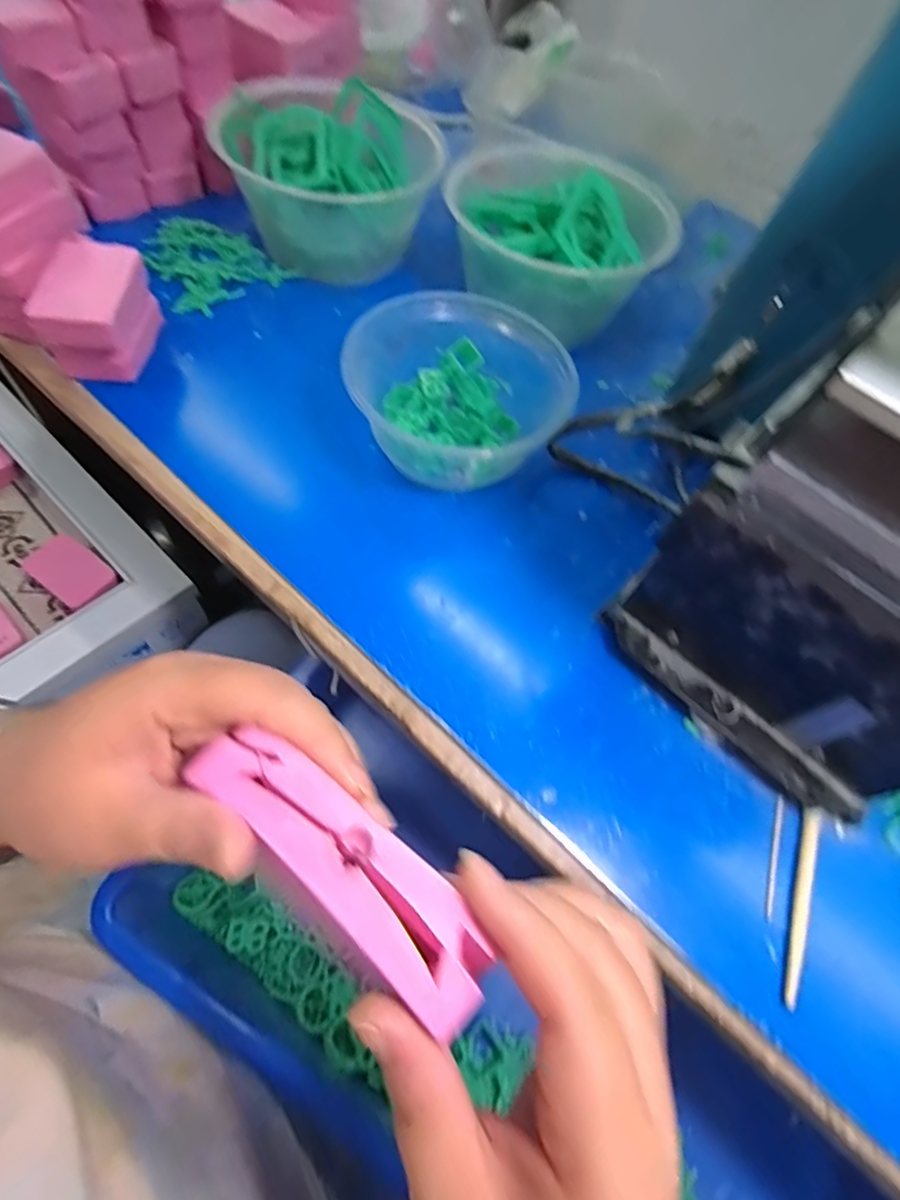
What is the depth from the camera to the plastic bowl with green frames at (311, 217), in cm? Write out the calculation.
Edges: (211, 147), (446, 149)
Actual span parallel to the image plane ≈ 18.3 cm
Span in pixels = sqrt((446 - 211)^2 + (149 - 147)^2) = 235 px
Focal length ≈ 560 px
Distance = focal length * actual span / span in pixels = 560 * 18.3 / 235 = 43.6 cm
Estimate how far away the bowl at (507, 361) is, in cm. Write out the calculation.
Edges: (341, 378), (579, 378)
Actual span parallel to the image plane ≈ 15.3 cm
Span in pixels = 579 - 341 = 238 px
Distance = focal length * actual span / span in pixels = 560 * 15.3 / 238 = 36.0 cm
